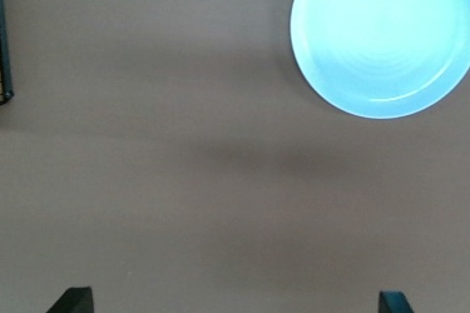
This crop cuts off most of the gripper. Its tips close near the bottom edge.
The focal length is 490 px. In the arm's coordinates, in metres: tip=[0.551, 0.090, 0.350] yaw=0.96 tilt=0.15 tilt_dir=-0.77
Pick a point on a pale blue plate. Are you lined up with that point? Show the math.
Pale blue plate: at (387, 9)
Spot straight below the gripper: (266, 96)
Gap right in the image: about 0.121 m
Gap up in the image: about 0.088 m
Image right, in the arm's axes = (cos(yaw), sin(yaw)) = (cos(0.96), sin(0.96)) = (0.574, 0.819)
Image up, in the arm's axes = (-sin(yaw), cos(yaw)) = (-0.819, 0.574)
Move = gap right * image right + gap up * image up = 0.121 * (0.574, 0.819) + 0.088 * (-0.819, 0.574) = (-0.003, 0.150) m
New position = tip + move = (0.551, 0.090) + (-0.003, 0.150) = (0.548, 0.240) m
Distance to move = sqrt((-0.003)^2 + 0.150^2) = 0.150 m
Lined up (within 0.02 m)? 0.150 >= 0.02, so no
